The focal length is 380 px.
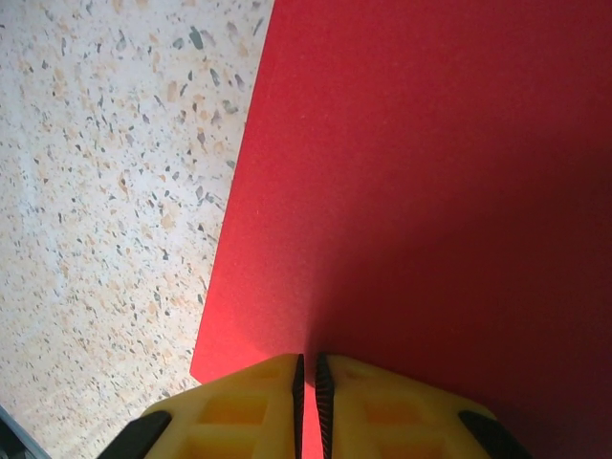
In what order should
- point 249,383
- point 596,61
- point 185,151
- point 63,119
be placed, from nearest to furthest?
point 596,61 → point 249,383 → point 185,151 → point 63,119

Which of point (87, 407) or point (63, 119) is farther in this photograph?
point (87, 407)

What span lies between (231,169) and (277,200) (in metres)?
0.015

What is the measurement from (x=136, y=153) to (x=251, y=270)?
0.160ft

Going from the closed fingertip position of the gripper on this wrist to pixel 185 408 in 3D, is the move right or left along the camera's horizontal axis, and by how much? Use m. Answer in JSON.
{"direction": "left", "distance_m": 0.022}

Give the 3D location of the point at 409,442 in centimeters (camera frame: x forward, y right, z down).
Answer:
(5.7, 1.6, 3.2)

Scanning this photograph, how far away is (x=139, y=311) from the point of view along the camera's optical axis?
0.130 m

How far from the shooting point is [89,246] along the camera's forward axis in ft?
0.444

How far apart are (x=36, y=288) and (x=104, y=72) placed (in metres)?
0.121

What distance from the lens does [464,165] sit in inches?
2.41

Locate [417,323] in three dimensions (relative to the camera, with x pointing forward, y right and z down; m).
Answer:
(0.073, 0.022, 0.018)

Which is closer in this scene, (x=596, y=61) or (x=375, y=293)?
(x=596, y=61)

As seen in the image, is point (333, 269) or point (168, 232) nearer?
point (333, 269)

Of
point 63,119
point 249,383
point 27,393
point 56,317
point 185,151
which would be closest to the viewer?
point 249,383

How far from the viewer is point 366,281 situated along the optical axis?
0.077m

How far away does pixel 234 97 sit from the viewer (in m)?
0.083

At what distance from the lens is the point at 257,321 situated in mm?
98

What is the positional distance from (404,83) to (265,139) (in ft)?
0.102

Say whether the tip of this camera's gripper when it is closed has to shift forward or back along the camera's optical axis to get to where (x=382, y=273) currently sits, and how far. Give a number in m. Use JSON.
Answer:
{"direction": "back", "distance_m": 0.018}

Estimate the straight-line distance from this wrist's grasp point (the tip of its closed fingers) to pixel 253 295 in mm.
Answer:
24

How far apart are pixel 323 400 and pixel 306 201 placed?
0.043 m

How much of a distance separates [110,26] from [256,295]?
0.261ft

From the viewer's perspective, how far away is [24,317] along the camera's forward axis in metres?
0.193

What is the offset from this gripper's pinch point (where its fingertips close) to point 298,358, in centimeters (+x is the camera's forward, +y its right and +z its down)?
(-0.7, -0.3, -0.6)

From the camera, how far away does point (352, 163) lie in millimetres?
71

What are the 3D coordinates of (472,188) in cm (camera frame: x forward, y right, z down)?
(6.2, 2.7, -0.7)

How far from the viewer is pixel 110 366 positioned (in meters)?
0.156
